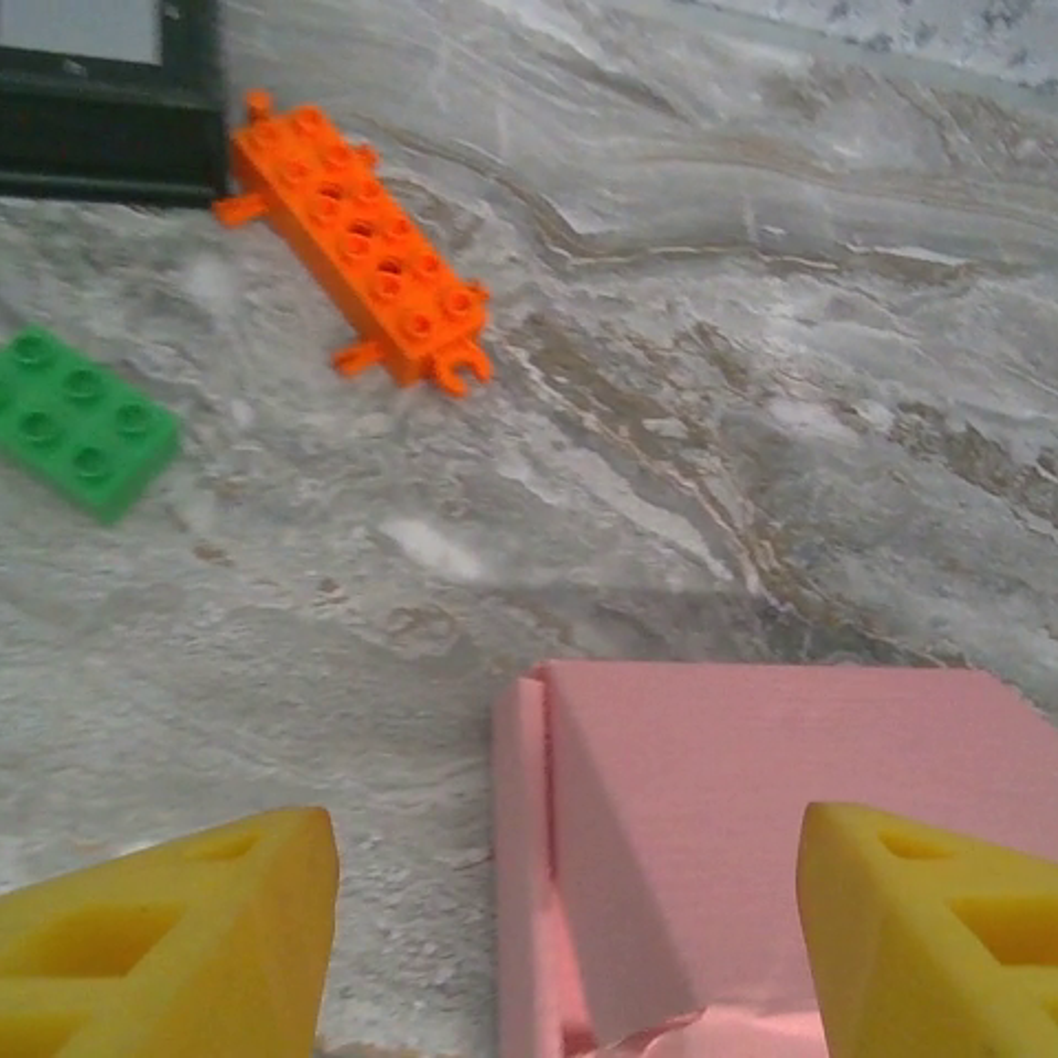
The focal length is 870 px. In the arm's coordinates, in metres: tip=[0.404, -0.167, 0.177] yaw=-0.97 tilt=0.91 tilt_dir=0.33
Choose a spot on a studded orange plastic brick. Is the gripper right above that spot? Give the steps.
Studded orange plastic brick: at (417, 318)
Going straight down, the gripper lands at: (377, 888)
Error right in the picture ≈ -0.004 m
Error up in the picture ≈ 0.164 m
Picture right, in the arm's axes = (cos(yaw), sin(yaw)) = (cos(-0.97), sin(-0.97)) = (0.565, -0.825)
Picture up, in the arm's axes = (-sin(yaw), cos(yaw)) = (0.825, 0.565)
Move = error right · picture right + error up · picture up = -0.004 · (0.565, -0.825) + 0.164 · (0.825, 0.565) = (0.133, 0.096) m
New position = tip + move = (0.404, -0.167) + (0.133, 0.096) = (0.537, -0.071) m
Distance to move = √(0.133² + 0.096²) = 0.164 m
Lined up (within 0.02 m)? 0.164 ≥ 0.02, so no
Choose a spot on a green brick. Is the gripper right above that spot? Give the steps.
Green brick: at (49, 408)
Going straight down, the gripper lands at: (377, 888)
Error right in the picture ≈ -0.098 m
Error up in the picture ≈ 0.115 m
Picture right, in the arm's axes = (cos(yaw), sin(yaw)) = (cos(-0.97), sin(-0.97)) = (0.565, -0.825)
Picture up, in the arm's axes = (-sin(yaw), cos(yaw)) = (0.825, 0.565)
Move = error right · picture right + error up · picture up = -0.098 · (0.565, -0.825) + 0.115 · (0.825, 0.565) = (0.040, 0.146) m
New position = tip + move = (0.404, -0.167) + (0.040, 0.146) = (0.444, -0.021) m
Distance to move = √(0.040² + 0.146²) = 0.151 m
Lined up (within 0.02 m)? 0.151 ≥ 0.02, so no
